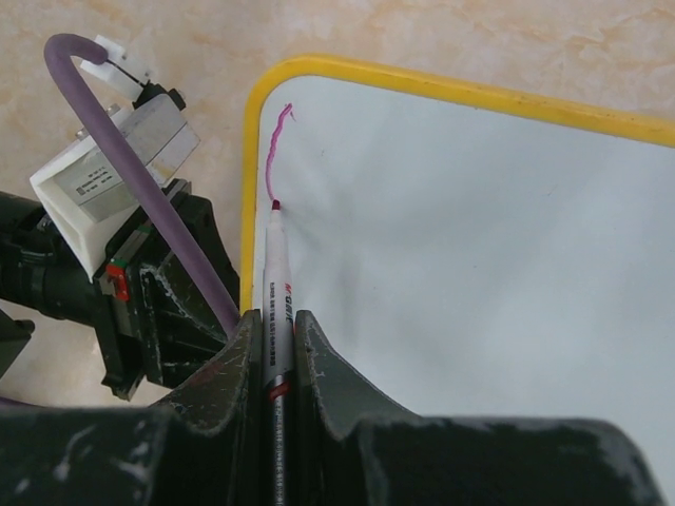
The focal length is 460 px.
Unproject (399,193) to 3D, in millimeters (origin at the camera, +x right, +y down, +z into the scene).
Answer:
(22, -22, 172)

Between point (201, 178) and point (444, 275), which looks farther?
point (201, 178)

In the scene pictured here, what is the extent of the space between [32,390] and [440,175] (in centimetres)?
36.7

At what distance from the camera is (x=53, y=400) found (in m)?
0.347

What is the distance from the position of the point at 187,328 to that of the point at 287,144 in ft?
0.349

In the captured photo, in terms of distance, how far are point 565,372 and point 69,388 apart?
0.350 meters

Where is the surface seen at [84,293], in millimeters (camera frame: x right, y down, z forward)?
(-118, 19, 203)

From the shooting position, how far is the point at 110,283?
0.599ft

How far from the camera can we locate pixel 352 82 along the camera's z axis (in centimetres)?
14.9

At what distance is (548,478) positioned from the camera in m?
0.032

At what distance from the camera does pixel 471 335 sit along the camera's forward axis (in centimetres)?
20.8

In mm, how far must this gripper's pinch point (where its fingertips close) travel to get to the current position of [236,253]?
216

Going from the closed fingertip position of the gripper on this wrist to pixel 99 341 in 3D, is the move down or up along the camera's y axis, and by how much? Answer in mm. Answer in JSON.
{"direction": "down", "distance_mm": 21}

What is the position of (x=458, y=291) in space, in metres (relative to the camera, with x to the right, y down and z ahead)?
(0.050, 0.016, 0.194)

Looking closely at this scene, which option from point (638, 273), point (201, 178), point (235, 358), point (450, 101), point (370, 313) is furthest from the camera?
point (201, 178)

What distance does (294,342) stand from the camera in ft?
0.352

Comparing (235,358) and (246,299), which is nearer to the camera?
(235,358)

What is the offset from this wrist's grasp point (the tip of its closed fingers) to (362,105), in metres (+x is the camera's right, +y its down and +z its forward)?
(0.026, -0.070, 0.006)

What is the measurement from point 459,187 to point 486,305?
0.189ft

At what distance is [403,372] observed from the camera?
0.235 meters

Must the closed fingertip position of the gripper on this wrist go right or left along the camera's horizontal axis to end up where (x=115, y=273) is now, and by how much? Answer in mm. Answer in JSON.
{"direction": "left", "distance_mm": 74}

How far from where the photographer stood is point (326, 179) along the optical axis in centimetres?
17.4

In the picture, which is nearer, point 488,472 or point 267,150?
point 488,472

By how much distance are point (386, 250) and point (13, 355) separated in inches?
8.65

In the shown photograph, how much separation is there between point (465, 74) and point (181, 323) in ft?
0.948

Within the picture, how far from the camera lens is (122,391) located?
22.5 centimetres

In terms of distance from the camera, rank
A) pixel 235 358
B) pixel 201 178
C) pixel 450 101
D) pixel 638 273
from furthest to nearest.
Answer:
pixel 201 178 → pixel 638 273 → pixel 450 101 → pixel 235 358
